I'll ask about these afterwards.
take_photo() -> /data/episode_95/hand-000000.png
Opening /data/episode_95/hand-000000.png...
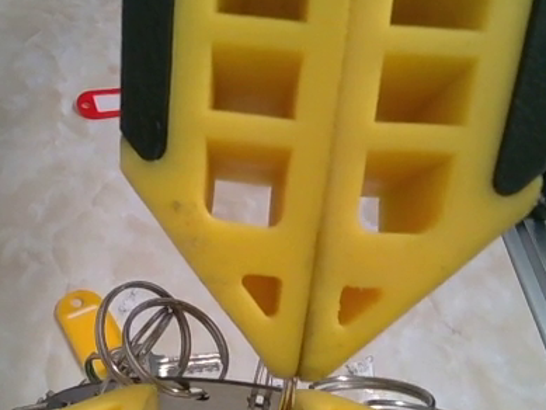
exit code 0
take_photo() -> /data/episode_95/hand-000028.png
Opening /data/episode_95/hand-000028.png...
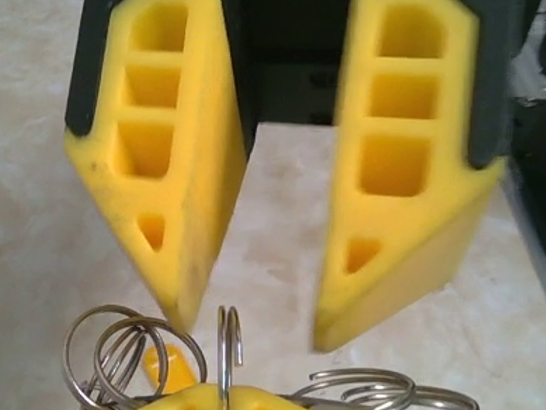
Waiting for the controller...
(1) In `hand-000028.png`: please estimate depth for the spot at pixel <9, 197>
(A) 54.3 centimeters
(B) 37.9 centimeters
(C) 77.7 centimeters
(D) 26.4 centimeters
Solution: (B) 37.9 centimeters
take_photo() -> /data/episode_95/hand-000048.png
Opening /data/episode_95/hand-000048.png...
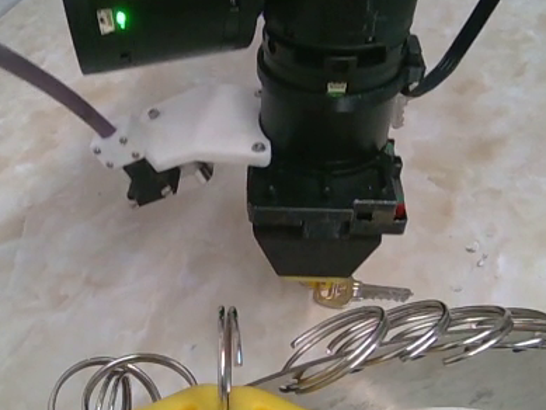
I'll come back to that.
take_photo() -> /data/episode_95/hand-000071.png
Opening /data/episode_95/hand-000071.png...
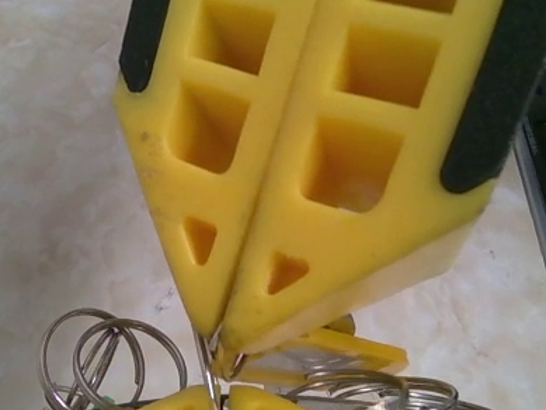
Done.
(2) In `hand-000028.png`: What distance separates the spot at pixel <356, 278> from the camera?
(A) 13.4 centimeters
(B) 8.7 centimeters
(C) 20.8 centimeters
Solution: (B) 8.7 centimeters
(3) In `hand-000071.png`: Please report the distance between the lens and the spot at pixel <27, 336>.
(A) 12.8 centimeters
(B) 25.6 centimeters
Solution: (B) 25.6 centimeters
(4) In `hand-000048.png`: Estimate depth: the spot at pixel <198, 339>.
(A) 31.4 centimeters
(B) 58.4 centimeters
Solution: (A) 31.4 centimeters
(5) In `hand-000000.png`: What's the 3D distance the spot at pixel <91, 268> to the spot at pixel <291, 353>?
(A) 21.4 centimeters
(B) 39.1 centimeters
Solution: (A) 21.4 centimeters
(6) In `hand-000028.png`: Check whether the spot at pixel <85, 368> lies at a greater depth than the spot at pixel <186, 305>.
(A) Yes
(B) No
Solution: (A) Yes
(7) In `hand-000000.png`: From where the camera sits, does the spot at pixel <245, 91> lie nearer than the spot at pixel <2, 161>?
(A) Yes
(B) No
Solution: (A) Yes
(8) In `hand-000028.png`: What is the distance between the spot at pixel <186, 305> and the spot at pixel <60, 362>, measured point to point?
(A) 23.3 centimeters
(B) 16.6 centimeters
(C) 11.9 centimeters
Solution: (A) 23.3 centimeters
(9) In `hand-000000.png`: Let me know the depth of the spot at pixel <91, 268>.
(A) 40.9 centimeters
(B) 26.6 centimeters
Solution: (B) 26.6 centimeters
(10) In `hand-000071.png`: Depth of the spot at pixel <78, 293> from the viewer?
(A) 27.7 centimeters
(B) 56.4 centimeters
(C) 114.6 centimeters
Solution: (A) 27.7 centimeters
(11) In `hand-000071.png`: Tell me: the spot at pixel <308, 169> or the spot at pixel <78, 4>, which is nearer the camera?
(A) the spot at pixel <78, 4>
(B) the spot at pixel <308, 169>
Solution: (B) the spot at pixel <308, 169>
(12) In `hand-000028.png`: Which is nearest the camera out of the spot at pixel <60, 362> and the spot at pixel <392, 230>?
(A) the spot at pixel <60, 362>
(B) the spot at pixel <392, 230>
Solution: (B) the spot at pixel <392, 230>
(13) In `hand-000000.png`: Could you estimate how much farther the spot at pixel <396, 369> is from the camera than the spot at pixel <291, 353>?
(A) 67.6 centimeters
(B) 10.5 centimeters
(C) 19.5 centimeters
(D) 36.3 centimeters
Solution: (C) 19.5 centimeters
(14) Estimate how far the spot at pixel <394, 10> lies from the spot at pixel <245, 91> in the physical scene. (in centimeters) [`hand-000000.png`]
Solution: 2.1 centimeters
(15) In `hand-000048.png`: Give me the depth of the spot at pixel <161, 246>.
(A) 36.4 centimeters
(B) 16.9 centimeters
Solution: (A) 36.4 centimeters
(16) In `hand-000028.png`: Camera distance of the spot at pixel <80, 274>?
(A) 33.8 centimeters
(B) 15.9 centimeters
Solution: (A) 33.8 centimeters
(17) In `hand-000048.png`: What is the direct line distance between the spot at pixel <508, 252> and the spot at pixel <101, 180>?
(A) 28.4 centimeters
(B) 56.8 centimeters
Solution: (A) 28.4 centimeters
